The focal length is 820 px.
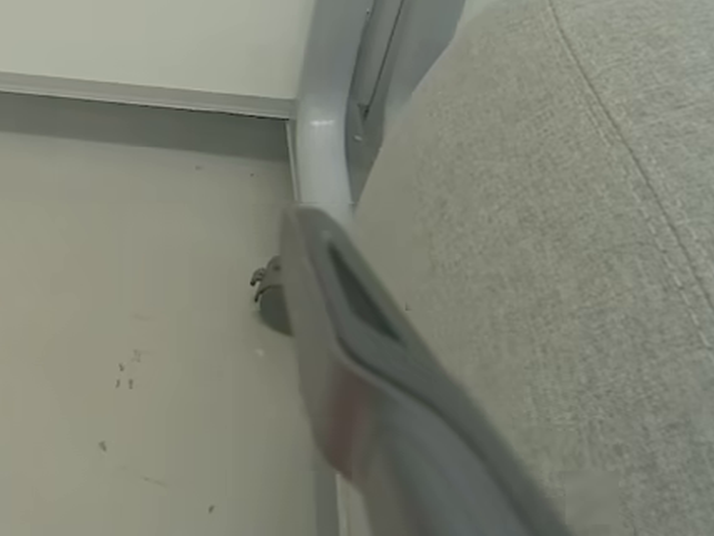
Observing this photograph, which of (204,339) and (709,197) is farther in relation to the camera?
(204,339)

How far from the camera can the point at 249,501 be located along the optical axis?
0.524 m

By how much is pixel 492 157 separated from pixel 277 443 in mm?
294

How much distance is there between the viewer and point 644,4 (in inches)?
13.43

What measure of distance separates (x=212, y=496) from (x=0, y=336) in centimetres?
18.4

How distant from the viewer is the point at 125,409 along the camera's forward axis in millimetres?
540

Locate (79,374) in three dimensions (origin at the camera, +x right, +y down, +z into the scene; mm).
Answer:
(-185, 77, 547)

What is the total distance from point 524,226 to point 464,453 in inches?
8.69

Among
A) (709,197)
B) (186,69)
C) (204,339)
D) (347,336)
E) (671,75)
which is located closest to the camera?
(347,336)

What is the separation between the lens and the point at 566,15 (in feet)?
1.147

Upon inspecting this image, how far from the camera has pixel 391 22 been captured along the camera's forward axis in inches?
25.75

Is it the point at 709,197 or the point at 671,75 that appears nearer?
the point at 709,197

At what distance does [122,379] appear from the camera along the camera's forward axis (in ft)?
1.821

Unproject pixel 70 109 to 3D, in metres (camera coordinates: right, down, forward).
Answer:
(-0.265, -0.149, 0.745)

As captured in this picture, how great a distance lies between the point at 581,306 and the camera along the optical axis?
0.263 metres

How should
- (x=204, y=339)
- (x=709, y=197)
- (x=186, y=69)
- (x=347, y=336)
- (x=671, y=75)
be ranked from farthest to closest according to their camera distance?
(x=186, y=69), (x=204, y=339), (x=671, y=75), (x=709, y=197), (x=347, y=336)

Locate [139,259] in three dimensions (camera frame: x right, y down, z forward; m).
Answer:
(-0.166, -0.003, 0.634)

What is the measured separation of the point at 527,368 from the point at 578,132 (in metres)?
0.084

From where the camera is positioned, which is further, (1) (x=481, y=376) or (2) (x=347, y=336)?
(1) (x=481, y=376)

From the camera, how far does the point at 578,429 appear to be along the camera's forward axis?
0.801 feet

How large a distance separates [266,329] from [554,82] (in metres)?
0.340

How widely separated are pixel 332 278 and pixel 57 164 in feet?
2.118

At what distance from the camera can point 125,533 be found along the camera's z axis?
0.487 m
